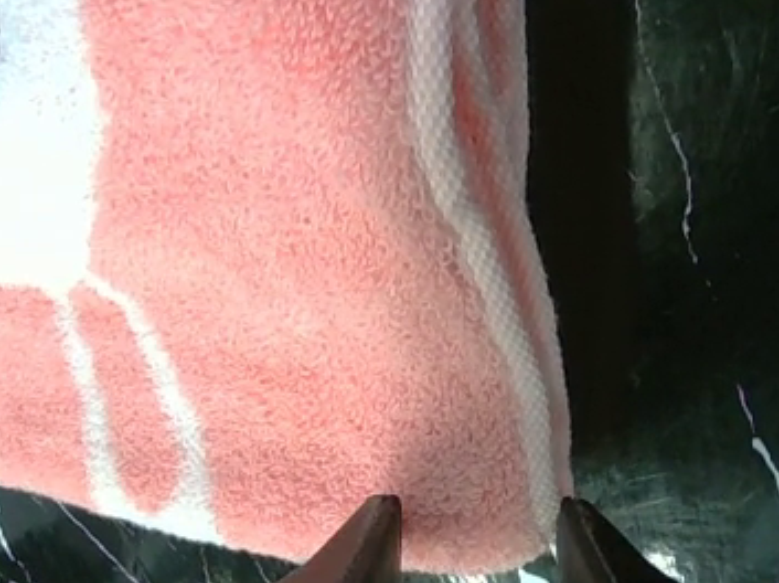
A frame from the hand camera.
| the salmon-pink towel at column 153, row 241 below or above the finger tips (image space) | Above |
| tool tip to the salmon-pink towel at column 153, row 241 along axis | 1.2 inches |
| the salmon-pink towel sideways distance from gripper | Left 2.1 inches |
